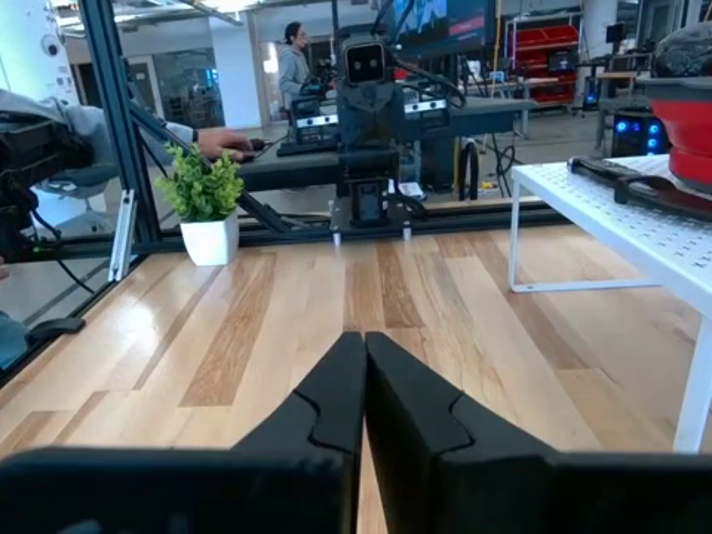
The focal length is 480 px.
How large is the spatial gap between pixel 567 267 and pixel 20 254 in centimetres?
81.6

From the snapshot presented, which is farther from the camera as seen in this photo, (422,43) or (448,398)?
(422,43)

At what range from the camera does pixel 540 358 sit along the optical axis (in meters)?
0.426

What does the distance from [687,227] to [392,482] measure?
0.972ft

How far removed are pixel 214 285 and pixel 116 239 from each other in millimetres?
191

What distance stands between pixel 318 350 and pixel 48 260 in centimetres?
57.1

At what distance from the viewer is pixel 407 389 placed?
3.02 inches

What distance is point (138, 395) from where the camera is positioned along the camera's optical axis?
0.402 m

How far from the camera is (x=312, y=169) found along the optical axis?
3.631 ft

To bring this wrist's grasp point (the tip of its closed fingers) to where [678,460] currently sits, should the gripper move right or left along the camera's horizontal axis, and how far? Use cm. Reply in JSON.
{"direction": "right", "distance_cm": 2.2}

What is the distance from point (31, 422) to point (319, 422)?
0.420 meters

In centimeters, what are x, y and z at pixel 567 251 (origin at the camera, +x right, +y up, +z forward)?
(27.3, 2.0, 65.1)

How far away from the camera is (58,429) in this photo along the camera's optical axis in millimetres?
364

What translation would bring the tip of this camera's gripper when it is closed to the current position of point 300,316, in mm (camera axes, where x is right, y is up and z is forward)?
(-63, -35, 414)

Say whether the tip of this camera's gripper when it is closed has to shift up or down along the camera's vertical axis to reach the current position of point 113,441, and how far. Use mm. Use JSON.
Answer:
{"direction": "down", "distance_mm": 112}

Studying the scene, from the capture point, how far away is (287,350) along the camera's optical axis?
0.461 m

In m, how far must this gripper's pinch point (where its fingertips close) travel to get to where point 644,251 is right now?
0.228

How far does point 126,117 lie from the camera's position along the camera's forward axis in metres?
0.688

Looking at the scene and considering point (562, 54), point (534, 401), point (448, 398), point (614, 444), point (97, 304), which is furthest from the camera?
point (562, 54)

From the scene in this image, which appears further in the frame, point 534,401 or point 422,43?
point 422,43

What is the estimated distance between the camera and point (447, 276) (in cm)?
60.3

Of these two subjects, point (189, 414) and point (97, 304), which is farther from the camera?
point (97, 304)

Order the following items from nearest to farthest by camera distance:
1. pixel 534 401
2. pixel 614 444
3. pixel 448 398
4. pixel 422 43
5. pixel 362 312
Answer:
pixel 448 398, pixel 614 444, pixel 534 401, pixel 362 312, pixel 422 43

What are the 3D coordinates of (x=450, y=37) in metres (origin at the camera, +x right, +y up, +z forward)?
(0.209, 0.514, 1.103)

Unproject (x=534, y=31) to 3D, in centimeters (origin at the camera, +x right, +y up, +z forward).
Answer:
(143.3, 189.8, 401.4)

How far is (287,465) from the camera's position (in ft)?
0.114

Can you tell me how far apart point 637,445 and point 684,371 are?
110 millimetres
